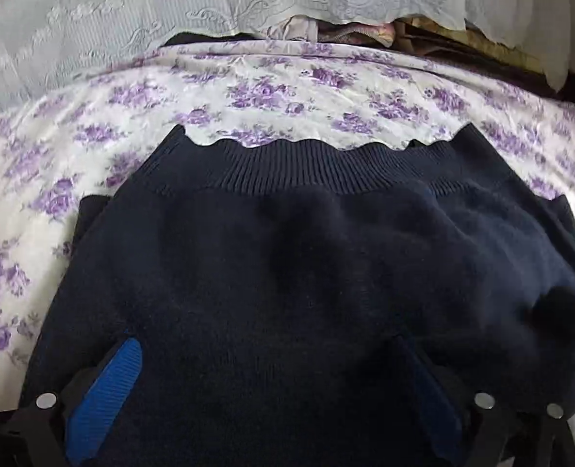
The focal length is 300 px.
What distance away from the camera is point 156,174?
16.8 centimetres

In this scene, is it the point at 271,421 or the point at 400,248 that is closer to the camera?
the point at 271,421

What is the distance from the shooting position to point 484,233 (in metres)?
0.141

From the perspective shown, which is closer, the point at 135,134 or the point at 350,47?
the point at 135,134

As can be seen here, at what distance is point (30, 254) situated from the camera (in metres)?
0.139

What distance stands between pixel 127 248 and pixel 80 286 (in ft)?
0.100

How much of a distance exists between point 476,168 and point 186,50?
42.4cm

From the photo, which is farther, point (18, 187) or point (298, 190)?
point (18, 187)

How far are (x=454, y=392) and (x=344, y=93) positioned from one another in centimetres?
31.7

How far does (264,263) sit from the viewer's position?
0.429 feet

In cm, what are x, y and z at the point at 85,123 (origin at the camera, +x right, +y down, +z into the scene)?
(-21.6, -12.5, 25.5)

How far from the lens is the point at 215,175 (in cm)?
17.2

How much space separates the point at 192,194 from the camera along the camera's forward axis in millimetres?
159

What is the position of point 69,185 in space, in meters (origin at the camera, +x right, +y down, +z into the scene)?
(-0.172, -0.042, 0.190)

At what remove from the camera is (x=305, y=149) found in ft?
0.626

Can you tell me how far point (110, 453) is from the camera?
0.236 ft

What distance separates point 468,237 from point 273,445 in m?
0.131

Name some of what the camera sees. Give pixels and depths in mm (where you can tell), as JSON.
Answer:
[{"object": "white lace cover", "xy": [171, 0]}, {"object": "small dark navy knitted garment", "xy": [292, 286], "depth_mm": 123}]
